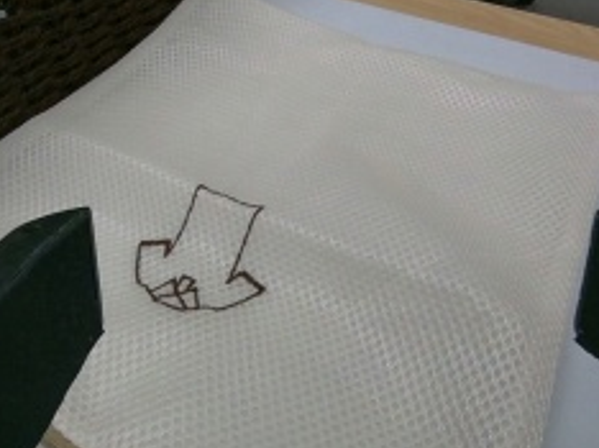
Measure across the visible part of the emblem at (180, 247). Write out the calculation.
Actual size ≈ 4.7 cm
Endpoints: (139, 247), (244, 247)
Size in pixels = 244 − 139 = 105 px
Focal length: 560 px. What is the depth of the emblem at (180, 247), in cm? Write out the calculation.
Depth = focal length × actual size ÷ size in pixels = 560 × 4.7 ÷ 105 = 25.1 cm
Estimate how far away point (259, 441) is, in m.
0.188
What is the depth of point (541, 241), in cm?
25.1
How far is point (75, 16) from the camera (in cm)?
32.1
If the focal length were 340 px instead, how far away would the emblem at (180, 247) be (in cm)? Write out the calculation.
Depth = focal length × actual size ÷ size in pixels = 340 × 4.7 ÷ 105 = 15.2 cm
